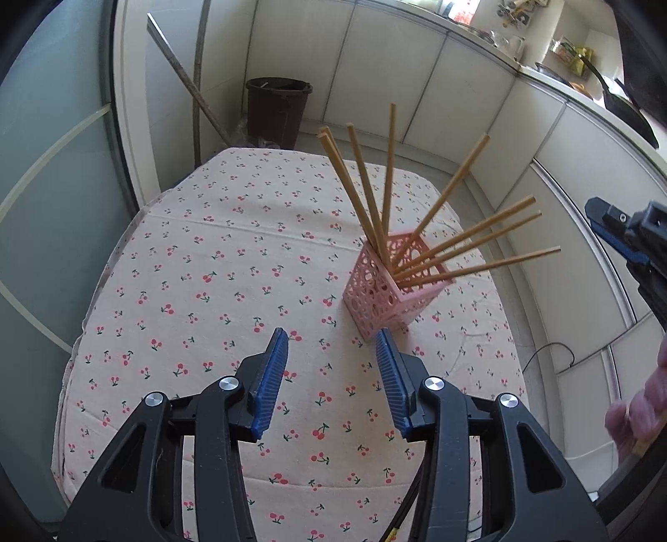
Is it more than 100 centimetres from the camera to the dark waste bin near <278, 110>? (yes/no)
No
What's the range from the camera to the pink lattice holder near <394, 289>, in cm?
About 21.4 centimetres
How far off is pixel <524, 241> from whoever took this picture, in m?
About 0.784 metres
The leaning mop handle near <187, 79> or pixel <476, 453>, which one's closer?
Pixel <476, 453>
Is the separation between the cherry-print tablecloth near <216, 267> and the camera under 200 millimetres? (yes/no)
No
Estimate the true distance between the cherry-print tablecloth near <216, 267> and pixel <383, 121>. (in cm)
About 109.9 centimetres
